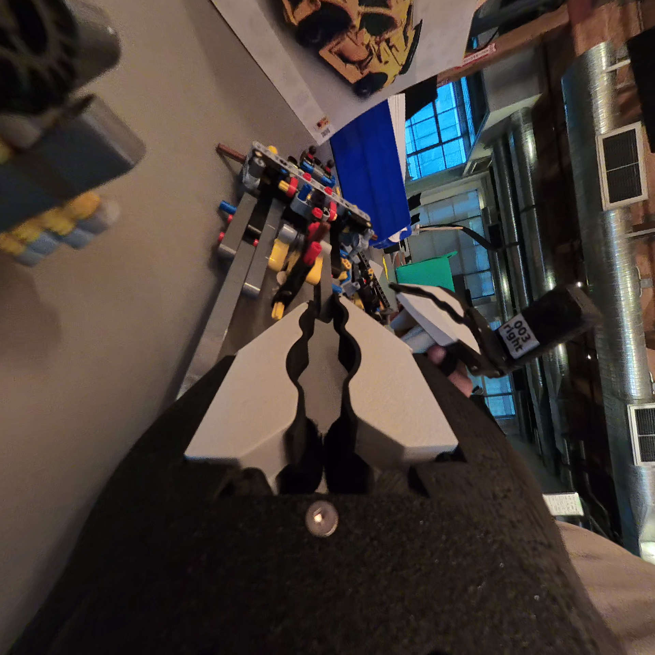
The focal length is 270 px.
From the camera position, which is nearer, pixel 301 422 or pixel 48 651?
pixel 48 651

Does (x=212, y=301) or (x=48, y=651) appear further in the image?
(x=212, y=301)

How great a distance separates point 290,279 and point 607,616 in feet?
1.18

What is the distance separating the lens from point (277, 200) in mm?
171

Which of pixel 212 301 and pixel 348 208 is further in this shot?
pixel 348 208

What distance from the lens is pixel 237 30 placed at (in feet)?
0.67

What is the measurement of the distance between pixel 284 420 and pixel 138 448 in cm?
3.4

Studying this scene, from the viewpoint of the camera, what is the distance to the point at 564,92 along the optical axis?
2.89 metres

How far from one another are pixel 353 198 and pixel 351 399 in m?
0.47

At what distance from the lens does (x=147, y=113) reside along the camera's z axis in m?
0.12

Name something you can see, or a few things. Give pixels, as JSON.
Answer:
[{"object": "chassis", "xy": [294, 219]}]

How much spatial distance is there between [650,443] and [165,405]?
14.847 ft

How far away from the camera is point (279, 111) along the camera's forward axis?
268 mm

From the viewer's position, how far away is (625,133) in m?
2.53

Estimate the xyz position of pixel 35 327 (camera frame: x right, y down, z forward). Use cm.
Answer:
(-7.5, 0.0, 7.1)

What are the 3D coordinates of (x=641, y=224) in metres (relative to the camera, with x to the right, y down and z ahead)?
(3.324, -1.094, 2.912)

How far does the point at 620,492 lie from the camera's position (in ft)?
10.67

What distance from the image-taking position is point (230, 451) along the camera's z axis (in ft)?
0.21
